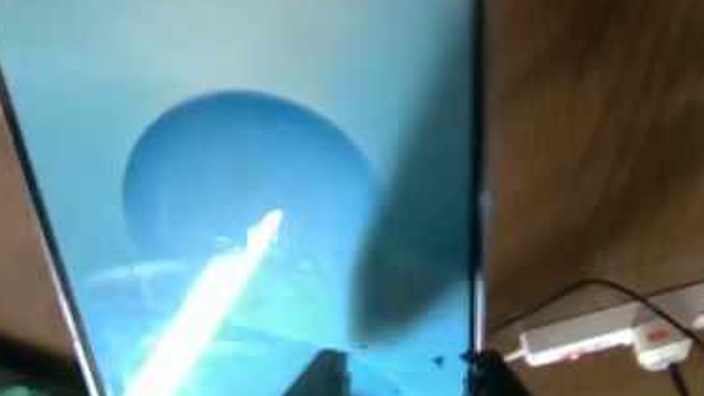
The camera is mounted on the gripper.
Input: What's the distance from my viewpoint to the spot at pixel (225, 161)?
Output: 9.5 cm
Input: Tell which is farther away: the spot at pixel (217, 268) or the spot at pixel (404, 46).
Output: the spot at pixel (217, 268)
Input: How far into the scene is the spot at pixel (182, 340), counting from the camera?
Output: 11.2 cm
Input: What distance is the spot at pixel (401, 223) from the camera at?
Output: 9.7 cm
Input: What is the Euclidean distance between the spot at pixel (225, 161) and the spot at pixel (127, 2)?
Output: 2.6 cm
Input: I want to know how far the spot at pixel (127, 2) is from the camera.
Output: 8.3 cm
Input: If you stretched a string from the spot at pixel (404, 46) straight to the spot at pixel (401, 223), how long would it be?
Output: 2.8 cm
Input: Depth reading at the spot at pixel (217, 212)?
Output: 10.0 cm
